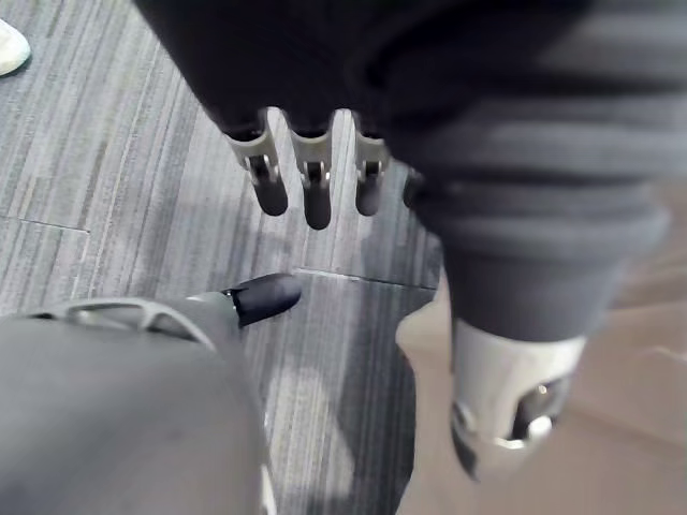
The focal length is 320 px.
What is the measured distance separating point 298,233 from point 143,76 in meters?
0.416

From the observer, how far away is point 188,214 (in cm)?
59.0

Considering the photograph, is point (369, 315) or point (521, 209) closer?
point (521, 209)

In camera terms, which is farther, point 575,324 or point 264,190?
point 264,190

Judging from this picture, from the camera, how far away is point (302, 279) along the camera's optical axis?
61.1cm

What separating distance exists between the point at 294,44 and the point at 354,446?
0.658 m

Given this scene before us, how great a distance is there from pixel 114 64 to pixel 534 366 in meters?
0.830

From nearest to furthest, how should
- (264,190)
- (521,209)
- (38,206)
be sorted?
1. (521,209)
2. (264,190)
3. (38,206)

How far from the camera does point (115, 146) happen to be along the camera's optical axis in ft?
1.925

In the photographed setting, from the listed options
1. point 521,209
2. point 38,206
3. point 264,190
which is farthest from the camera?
point 38,206

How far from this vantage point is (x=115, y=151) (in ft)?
1.921

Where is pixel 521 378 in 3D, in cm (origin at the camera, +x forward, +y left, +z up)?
(7.6, -3.9, -2.6)

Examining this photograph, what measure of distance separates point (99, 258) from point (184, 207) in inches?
6.39

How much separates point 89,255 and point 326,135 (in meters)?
0.612

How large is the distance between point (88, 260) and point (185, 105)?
0.329m

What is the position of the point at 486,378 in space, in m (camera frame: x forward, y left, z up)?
(0.079, -0.033, -0.027)

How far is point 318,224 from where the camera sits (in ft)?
0.630

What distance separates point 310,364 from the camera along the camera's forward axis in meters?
0.602

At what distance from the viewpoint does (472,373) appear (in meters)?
0.082

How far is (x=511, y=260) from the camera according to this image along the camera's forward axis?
0.201 ft

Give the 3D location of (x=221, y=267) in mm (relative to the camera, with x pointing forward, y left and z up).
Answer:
(587, 239, 0)

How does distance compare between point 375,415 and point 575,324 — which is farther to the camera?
point 375,415

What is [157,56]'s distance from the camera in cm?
62.5
